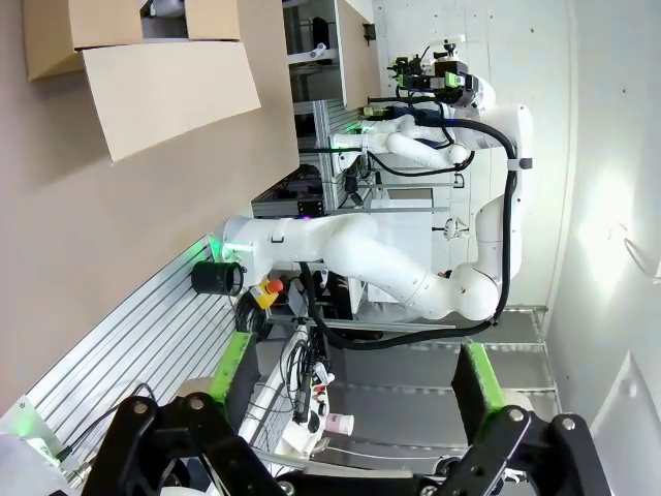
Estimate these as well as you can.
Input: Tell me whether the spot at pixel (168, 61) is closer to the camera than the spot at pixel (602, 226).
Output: yes
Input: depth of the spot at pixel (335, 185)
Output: 1936 mm
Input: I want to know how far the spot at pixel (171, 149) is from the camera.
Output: 577 mm
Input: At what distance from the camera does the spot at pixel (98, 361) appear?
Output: 555 mm
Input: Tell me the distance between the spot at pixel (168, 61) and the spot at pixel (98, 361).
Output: 503 mm
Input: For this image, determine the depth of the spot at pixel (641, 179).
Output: 1917 mm
